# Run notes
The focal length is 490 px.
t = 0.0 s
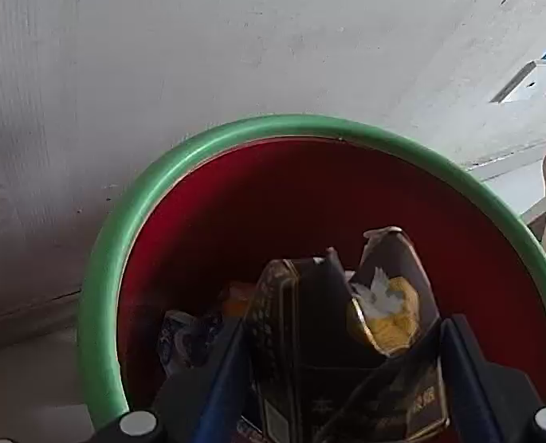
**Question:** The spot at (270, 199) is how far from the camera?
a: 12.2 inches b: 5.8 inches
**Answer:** a

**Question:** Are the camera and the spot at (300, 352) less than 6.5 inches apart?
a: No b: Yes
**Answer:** b

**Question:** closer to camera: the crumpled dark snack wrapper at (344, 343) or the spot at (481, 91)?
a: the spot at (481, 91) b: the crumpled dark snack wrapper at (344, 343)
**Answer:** b

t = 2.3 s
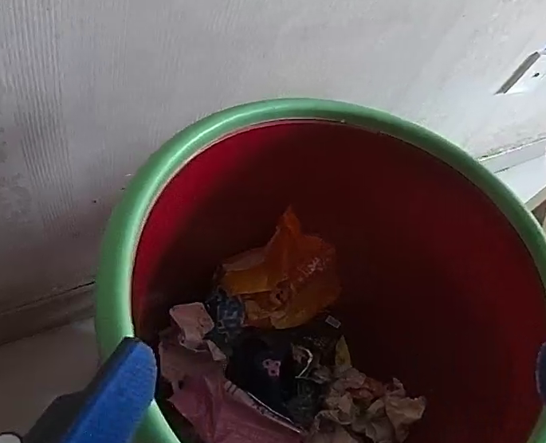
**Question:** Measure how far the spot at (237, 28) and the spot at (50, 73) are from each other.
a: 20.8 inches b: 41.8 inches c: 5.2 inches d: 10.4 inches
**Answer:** c

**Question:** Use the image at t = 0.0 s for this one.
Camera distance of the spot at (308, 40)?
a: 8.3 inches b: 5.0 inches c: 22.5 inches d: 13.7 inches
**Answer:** d

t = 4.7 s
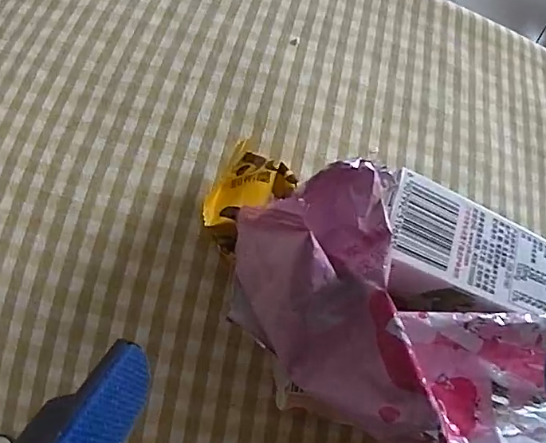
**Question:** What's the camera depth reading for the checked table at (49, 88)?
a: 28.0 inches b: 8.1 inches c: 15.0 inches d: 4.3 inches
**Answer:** b

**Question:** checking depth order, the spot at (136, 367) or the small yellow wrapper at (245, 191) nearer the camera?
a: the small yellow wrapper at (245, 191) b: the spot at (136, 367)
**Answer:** b

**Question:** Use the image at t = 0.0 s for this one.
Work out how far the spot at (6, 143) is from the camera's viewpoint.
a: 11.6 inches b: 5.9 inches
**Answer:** a

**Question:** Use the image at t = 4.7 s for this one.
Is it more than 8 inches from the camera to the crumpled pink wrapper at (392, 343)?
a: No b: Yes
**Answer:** a

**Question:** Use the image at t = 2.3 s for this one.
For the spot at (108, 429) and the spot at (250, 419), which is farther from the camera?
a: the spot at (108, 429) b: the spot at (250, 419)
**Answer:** b

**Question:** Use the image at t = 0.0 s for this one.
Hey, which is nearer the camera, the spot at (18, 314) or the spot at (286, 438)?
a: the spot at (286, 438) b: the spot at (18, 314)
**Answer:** a

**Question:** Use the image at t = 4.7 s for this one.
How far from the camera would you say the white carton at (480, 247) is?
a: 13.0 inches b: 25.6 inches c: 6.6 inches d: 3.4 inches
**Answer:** c

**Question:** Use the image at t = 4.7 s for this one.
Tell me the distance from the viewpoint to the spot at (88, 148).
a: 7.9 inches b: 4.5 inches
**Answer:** a

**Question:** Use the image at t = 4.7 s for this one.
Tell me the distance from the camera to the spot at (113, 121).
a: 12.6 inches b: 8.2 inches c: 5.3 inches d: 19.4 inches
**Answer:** b

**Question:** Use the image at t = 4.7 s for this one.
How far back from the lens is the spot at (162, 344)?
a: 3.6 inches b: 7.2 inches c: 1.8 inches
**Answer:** b

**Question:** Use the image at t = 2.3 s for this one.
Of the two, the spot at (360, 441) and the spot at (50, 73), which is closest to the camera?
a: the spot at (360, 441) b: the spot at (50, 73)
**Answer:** b

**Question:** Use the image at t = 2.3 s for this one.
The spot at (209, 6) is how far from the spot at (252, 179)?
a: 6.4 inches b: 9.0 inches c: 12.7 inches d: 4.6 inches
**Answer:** d

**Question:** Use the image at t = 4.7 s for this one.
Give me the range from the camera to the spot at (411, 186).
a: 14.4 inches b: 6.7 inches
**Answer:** b

